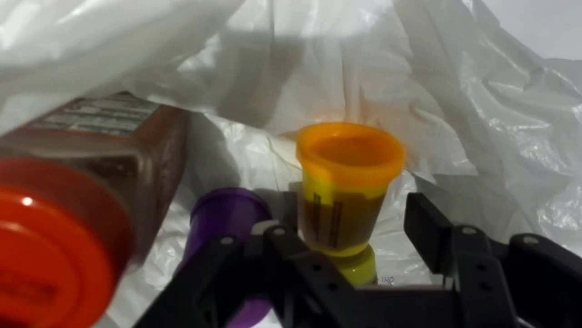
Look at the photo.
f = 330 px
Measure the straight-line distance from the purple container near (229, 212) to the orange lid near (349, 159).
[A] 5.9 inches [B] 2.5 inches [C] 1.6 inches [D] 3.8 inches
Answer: [B]
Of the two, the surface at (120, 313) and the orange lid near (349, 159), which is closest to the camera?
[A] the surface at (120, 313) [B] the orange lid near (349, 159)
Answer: [B]
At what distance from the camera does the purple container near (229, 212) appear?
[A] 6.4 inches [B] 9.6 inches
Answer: [A]
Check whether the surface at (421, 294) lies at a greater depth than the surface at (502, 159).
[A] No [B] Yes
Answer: [A]
